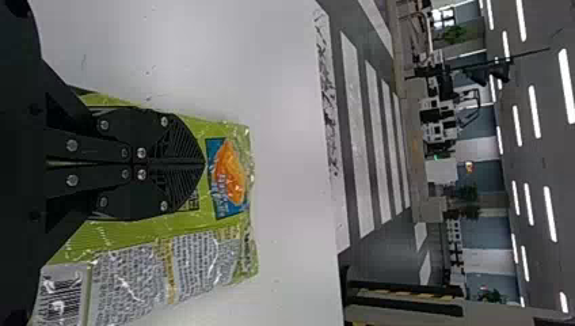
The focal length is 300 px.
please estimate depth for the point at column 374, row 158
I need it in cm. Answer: 392.9 centimeters
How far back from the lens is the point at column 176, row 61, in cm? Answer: 29.0 centimeters
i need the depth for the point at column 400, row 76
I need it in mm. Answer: 6182 millimeters
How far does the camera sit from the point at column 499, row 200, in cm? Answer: 1254.8 centimeters
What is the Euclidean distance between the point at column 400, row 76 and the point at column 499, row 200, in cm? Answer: 981.6 centimeters
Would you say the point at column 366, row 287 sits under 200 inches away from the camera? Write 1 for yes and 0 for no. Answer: 1
